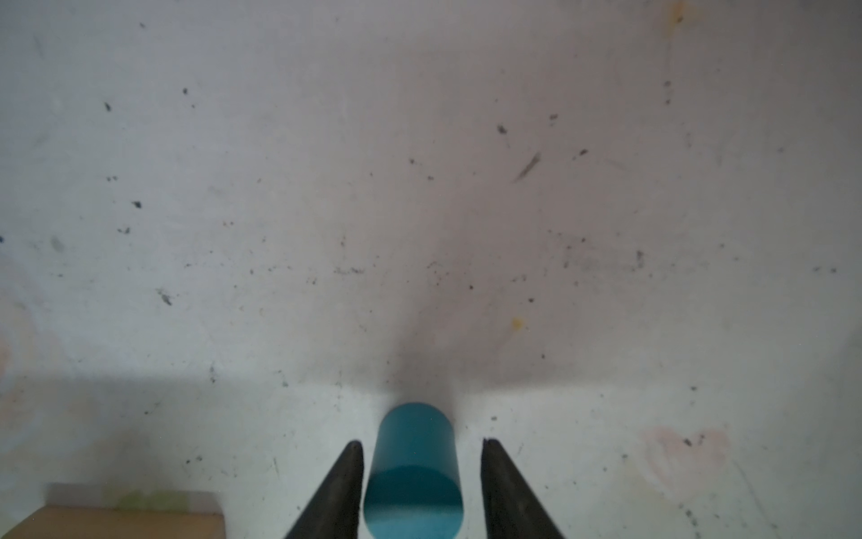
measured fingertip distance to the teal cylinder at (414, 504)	1.1 cm.
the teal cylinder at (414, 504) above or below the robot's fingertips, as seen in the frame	Below.
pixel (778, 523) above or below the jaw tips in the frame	Below.
